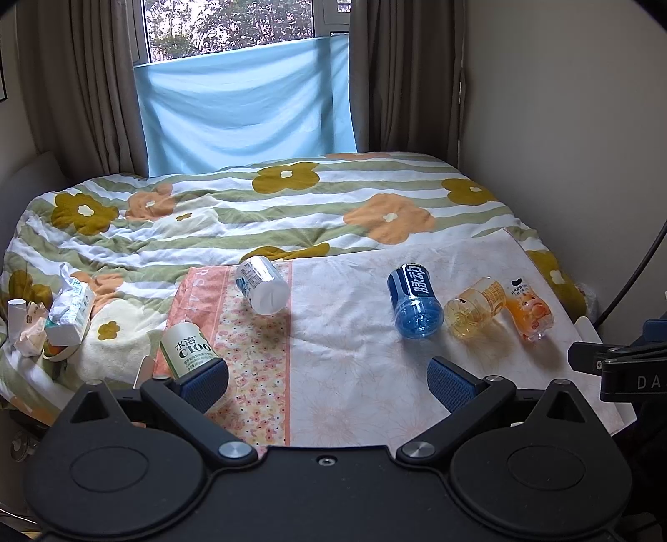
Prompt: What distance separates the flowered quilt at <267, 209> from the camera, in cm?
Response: 102.8 cm

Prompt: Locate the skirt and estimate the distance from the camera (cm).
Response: not in this picture

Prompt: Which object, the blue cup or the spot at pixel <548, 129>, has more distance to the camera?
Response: the spot at pixel <548, 129>

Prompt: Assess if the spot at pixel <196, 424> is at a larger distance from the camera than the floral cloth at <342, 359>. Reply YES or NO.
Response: NO

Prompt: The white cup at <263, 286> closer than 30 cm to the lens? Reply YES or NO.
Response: NO

